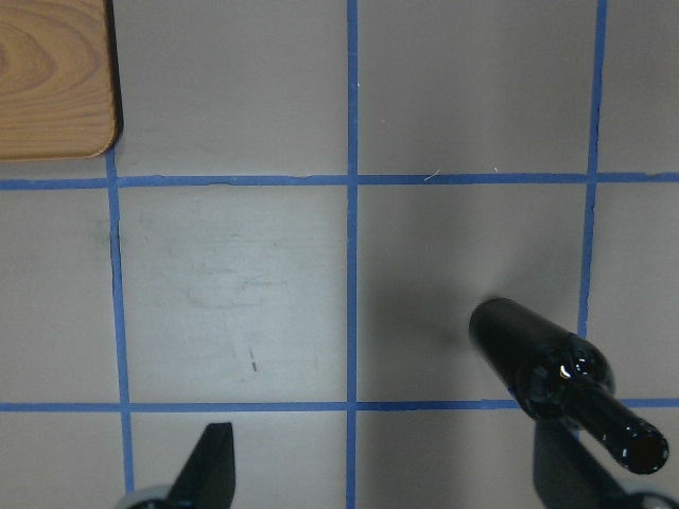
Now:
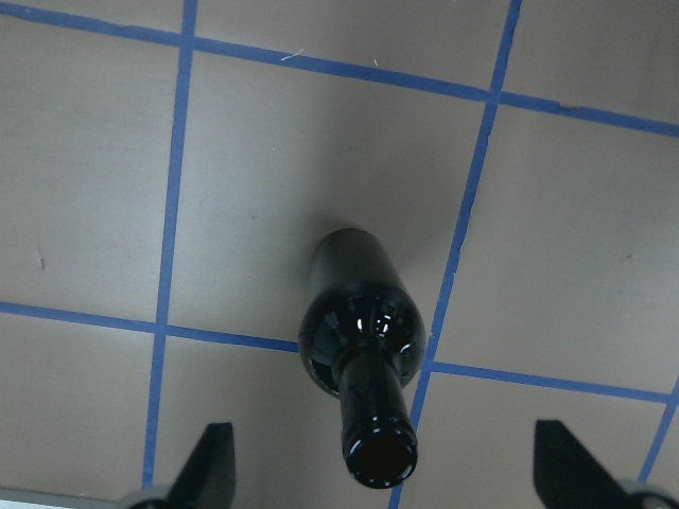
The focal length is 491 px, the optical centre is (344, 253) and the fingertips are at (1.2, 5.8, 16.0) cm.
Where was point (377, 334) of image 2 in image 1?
[581, 373]
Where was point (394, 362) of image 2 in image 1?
[604, 389]
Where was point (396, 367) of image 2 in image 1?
[608, 392]
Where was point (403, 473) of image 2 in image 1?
[663, 457]
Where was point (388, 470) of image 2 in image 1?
[652, 460]
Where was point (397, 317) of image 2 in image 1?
[589, 358]
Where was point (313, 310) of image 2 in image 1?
[522, 366]
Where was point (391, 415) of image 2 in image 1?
[637, 422]
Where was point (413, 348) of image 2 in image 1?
[609, 377]
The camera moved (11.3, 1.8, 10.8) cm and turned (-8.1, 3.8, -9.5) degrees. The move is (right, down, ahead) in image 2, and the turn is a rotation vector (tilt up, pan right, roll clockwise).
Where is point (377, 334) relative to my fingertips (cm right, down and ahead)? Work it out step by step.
Match in image 1: (581, 373)
Lens distortion: small
Without the rotation = (581, 373) rotated by (8.1, -3.8, 9.5) degrees = (520, 332)
Parallax in x = 520 − 377 = 143 px
Pixels from centre = 520 − 344 = 176 px
Depth = (focal length × move right − pixels from centre × move ahead) ÷ parallax = (491 × 11.3 − 176 × 10.8) ÷ 143 = (5548.3 − 1900.8) ÷ 143 = 3647.5 ÷ 143 = 25.5 cm
Right of the camera = (x − centre x) × depth ÷ focal length = (377 − 344) × 25.5 ÷ 491 = 1.7 cm
Down from the camera = (y − centre y) × depth ÷ focal length = (334 − 253) × 25.5 ÷ 491 = 4.2 cm
From the fingertips = (right, down, depth) − fingertips = (1.7, 4.2, 25.5) − (1.2, 5.8, 16.0) = (0.5, -1.6, 9.5) cm
Would closing now pinch that exact spot? no
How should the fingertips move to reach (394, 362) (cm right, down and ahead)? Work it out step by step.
Match in image 1: (604, 389)
Lens distortion: small
Without the rotation = (604, 389) rotated by (8.1, -3.8, 9.5) degrees = (538, 349)
Parallax in x = 538 − 394 = 144 px
Pixels from centre = 538 − 344 = 194 px
Depth = (focal length × move right − pixels from centre × move ahead) ÷ parallax = (491 × 11.3 − 194 × 10.8) ÷ 144 = (5548.3 − 2095.2) ÷ 144 = 3453.1 ÷ 144 = 24.0 cm
Right of the camera = (x − centre x) × depth ÷ focal length = (394 − 344) × 24.0 ÷ 491 = 2.4 cm
Down from the camera = (y − centre y) × depth ÷ focal length = (362 − 253) × 24.0 ÷ 491 = 5.3 cm
From the fingertips = (right, down, depth) − fingertips = (2.4, 5.3, 24.0) − (1.2, 5.8, 16.0) = (1.2, -0.5, 8.0) cm
Would closing now pinch that exact spot? no
